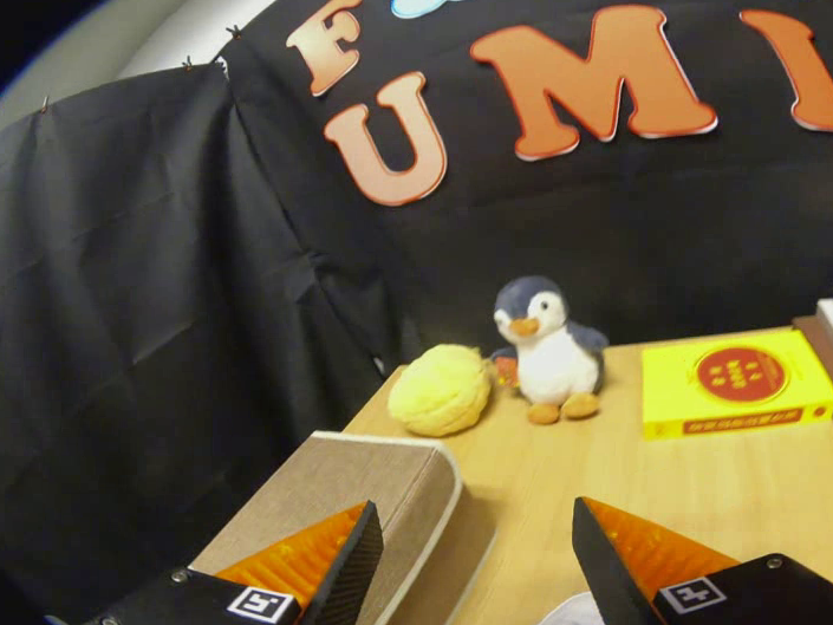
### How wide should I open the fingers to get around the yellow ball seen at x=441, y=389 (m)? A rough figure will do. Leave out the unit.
0.17

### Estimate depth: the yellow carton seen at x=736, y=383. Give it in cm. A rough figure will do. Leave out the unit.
42

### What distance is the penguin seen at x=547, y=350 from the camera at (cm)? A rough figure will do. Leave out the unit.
52

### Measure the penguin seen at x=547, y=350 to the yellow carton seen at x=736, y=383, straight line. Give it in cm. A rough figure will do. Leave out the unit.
27

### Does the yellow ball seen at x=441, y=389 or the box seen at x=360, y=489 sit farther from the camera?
yellow ball

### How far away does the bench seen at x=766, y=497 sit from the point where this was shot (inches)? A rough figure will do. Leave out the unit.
11

